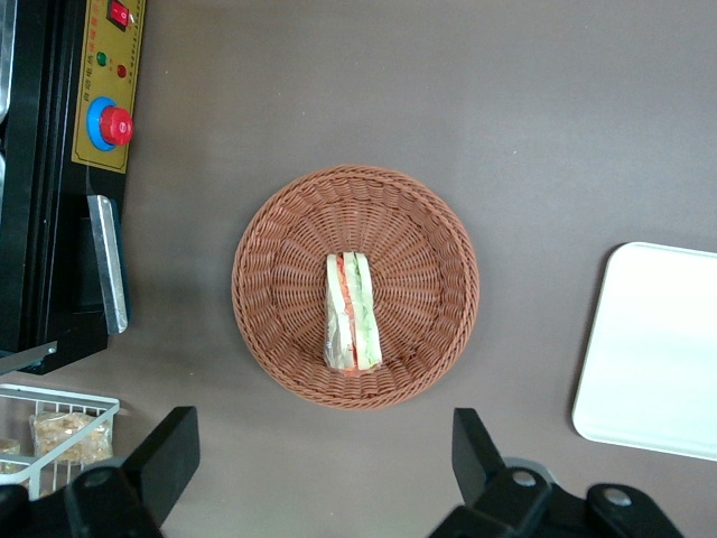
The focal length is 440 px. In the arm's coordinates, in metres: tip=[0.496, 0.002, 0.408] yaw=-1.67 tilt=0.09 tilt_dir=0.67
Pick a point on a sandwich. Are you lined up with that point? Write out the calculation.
Sandwich: pixel (353, 313)
Going straight down, the gripper lands at: (367, 289)
Gap right in the picture ≈ -0.015 m
Gap up in the picture ≈ -0.023 m
Picture right, in the arm's axes = (cos(yaw), sin(yaw)) = (cos(-1.67), sin(-1.67)) = (-0.099, -0.995)
Picture up, in the arm's axes = (-sin(yaw), cos(yaw)) = (0.995, -0.099)
Move = gap right * picture right + gap up * picture up = -0.015 * (-0.099, -0.995) + (-0.023) * (0.995, -0.099) = (-0.021, 0.017) m
Target = tip + move = (0.496, 0.002) + (-0.021, 0.017) = (0.475, 0.019) m
Distance to move = sqrt((-0.021)^2 + 0.017^2) = 0.027 m
Lined up (within 0.02 m)? 0.027 >= 0.02, so no
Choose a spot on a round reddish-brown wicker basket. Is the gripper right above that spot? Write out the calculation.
Round reddish-brown wicker basket: pixel (270, 248)
Going straight down, the gripper lands at: (367, 289)
Gap right in the picture ≈ -0.123 m
Gap up in the picture ≈ 0.048 m
Picture right, in the arm's axes = (cos(yaw), sin(yaw)) = (cos(-1.67), sin(-1.67)) = (-0.099, -0.995)
Picture up, in the arm's axes = (-sin(yaw), cos(yaw)) = (0.995, -0.099)
Move = gap right * picture right + gap up * picture up = -0.123 * (-0.099, -0.995) + 0.048 * (0.995, -0.099) = (0.060, 0.118) m
Target = tip + move = (0.496, 0.002) + (0.060, 0.118) = (0.556, 0.120) m
Distance to move = sqrt(0.060^2 + 0.118^2) = 0.132 m
Lined up (within 0.02 m)? 0.132 >= 0.02, so no
